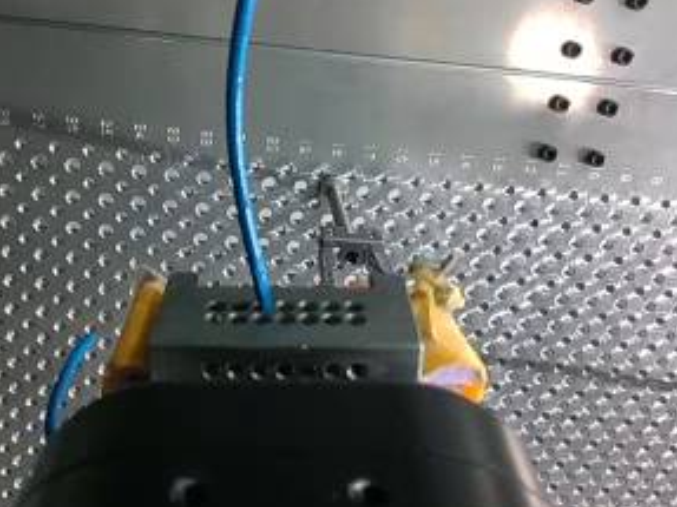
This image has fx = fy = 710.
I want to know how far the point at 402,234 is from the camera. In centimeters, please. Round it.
48 centimeters.
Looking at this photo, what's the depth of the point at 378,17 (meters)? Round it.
0.43 meters.
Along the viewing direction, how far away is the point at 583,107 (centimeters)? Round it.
46 centimeters.
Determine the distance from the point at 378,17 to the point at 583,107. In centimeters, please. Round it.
14 centimeters.
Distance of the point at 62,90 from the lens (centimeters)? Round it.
43 centimeters.
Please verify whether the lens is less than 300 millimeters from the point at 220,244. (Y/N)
N.
